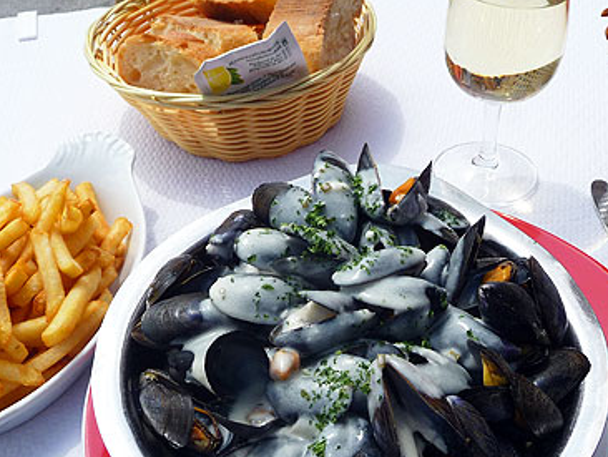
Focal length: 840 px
(1) what depth is the bowl of mussels near (356, 396) at
Report lengths in cm.
Solution: The bowl of mussels near (356, 396) has a depth from the camera of 32.9 cm.
